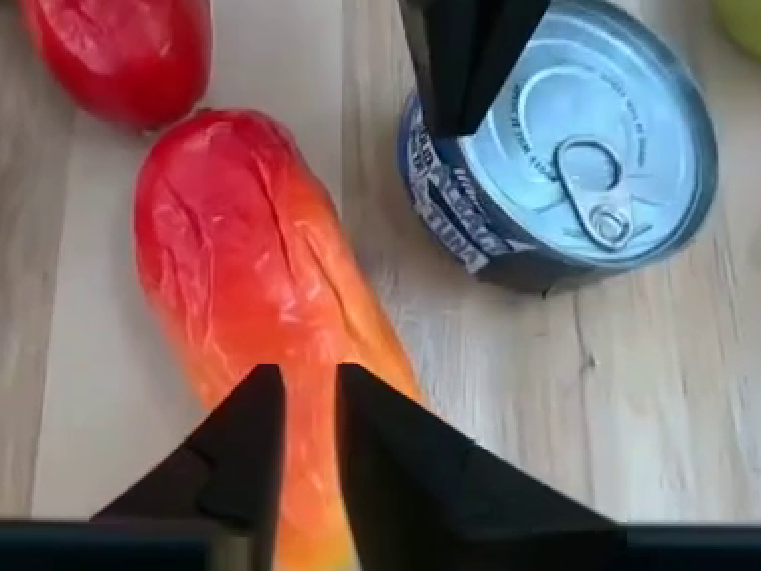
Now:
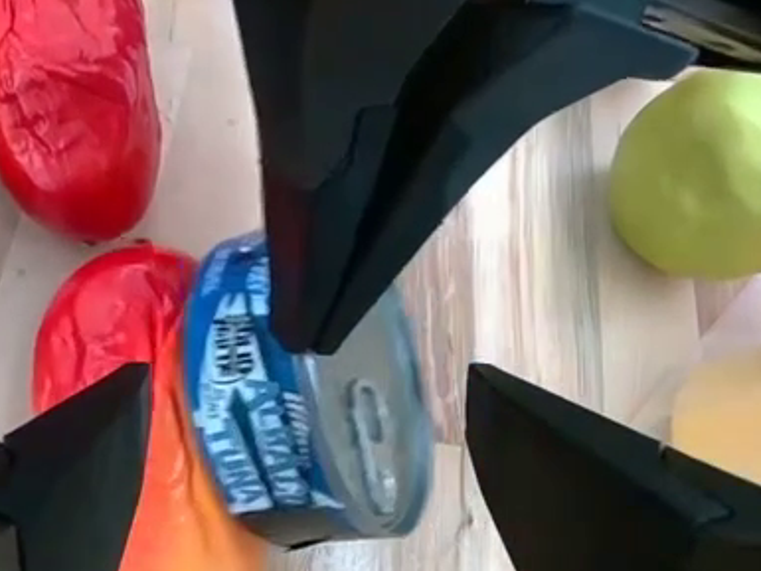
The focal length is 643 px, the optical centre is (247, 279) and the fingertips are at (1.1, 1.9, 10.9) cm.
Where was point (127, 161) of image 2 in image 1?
[182, 29]
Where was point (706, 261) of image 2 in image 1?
out of view
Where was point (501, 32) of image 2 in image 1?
out of view
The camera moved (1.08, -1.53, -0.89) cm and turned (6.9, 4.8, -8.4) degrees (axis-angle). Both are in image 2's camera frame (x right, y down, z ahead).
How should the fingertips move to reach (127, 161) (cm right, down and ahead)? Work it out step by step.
Same point in image 1: (182, 29)
Lens distortion: small
With the camera's turn undone = (182, 29) rotated by (-6.9, -4.8, 8.4) degrees = (162, 102)
Shift in y = 102 − 161 = -59 px
Pixels from centre = 102 − 279 = -177 px
Depth = (focal length × move down − pixels from centre × move ahead) / shift = (643 × (-1.53) − (-177) × (-0.89)) / (-59) = (-983.79 − 157.53) / (-59) = -1141.32 / (-59) = 19.3 cm
Right of the camera = (x − centre x) × depth / focal length = (127 − 247) × 19.3 / 643 = -3.6 cm
Down from the camera = (y − centre y) × depth / focal length = (161 − 279) × 19.3 / 643 = -3.5 cm
Offset = (right, down, depth) − fingertips = (-3.6, -3.5, 19.3) − (1.1, 1.9, 10.9) = (-4.7, -5.4, 8.4) cm
Would closing now pinch that exact spot? no
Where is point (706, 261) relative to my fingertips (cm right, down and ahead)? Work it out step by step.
Same point in image 1: out of view, so can't triangulate
Estimated depth ≈ 22.9 cm
Right of the camera ≈ 16.6 cm
Down from the camera ≈ -0.6 cm
Offset = (right, down, depth) − fingertips = (16.6, -0.6, 22.9) − (1.1, 1.9, 10.9) = (15.5, -2.5, 12.0) cm
Would closing now pinch that exact spot? no
